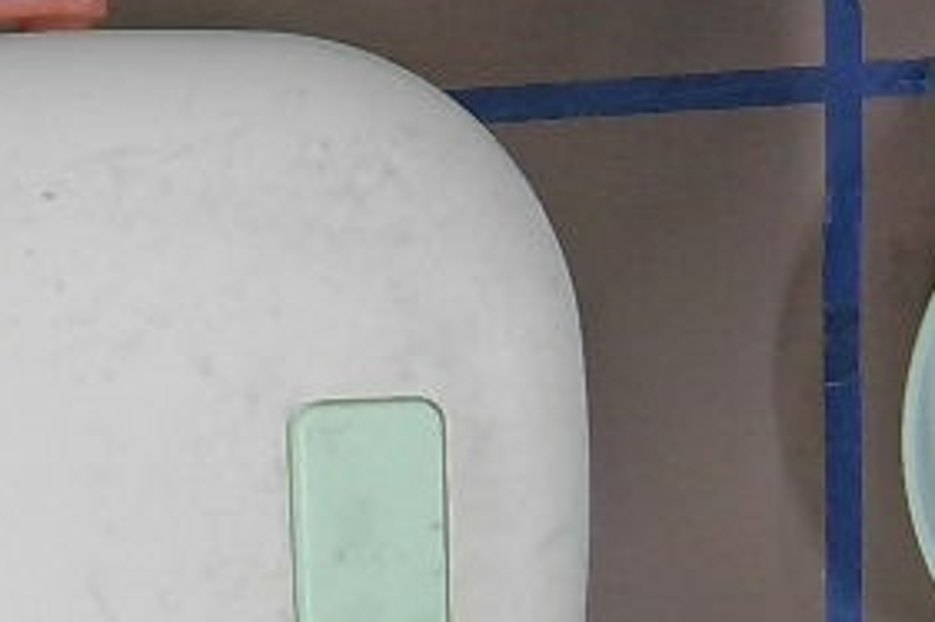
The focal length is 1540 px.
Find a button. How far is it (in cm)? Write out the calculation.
Pixel: (371, 457)
Endpoints: (294, 531), (444, 528)
Size in pixels = √((444 - 294)² + (531 - 528)²) = 150 px
True size ≈ 2.5 cm
Distance = focal length · true size / size in pixels = 1540 · 2.5 / 150 = 25.7 cm
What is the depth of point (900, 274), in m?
0.42
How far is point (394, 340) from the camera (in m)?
0.25
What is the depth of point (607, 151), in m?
0.42
